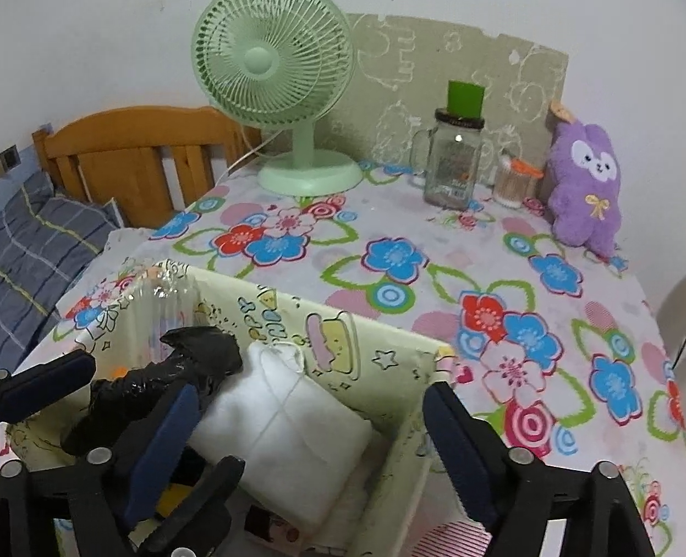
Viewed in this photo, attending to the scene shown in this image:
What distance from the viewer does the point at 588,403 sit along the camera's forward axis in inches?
9.30

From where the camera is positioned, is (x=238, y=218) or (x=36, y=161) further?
(x=36, y=161)

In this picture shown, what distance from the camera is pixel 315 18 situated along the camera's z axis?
1.007 ft

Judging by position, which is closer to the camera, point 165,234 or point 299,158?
point 165,234

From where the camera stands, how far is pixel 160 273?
0.663 ft

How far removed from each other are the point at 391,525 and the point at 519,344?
0.243 metres

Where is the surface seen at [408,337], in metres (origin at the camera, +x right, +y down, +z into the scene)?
(0.033, 0.030, 0.168)

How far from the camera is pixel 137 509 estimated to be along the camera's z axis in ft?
0.178

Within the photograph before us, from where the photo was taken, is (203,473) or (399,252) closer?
(203,473)

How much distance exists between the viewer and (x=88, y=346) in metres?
0.154

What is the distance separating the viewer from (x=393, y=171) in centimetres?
59.1

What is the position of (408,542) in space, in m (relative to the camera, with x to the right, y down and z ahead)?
(0.046, 0.164, 0.162)

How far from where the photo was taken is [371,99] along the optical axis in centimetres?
55.4

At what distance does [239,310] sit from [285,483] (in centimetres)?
10.4

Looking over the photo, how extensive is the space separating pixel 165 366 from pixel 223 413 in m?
0.043

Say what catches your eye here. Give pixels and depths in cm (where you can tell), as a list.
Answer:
- white pouch [284, 430]: 15.7 cm
- green fan [275, 67]: 34.3 cm
- wooden headboard [130, 161]: 74.9 cm
- purple plush toy [584, 182]: 40.3 cm
- glass jar [455, 161]
- table [559, 271]: 38.4 cm

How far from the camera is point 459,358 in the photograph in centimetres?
28.0

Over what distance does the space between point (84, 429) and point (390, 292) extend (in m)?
0.290
